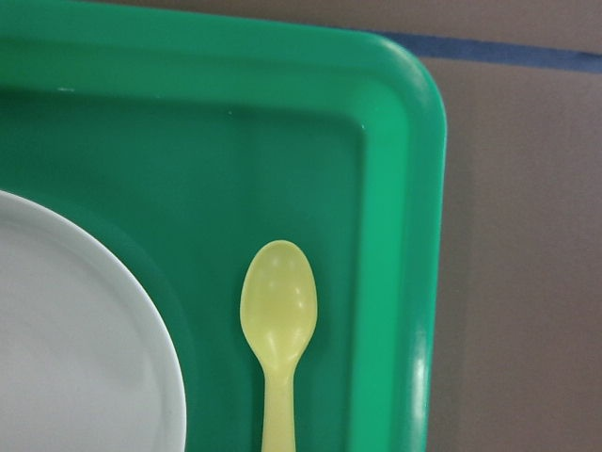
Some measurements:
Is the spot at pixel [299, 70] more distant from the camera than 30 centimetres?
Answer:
no
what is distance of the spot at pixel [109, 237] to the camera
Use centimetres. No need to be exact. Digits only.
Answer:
18
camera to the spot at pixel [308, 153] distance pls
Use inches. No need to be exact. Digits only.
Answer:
8
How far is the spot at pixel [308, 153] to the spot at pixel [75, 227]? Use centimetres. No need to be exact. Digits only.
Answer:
10
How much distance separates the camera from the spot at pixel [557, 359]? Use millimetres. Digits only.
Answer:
220
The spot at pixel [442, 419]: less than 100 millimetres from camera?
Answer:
no
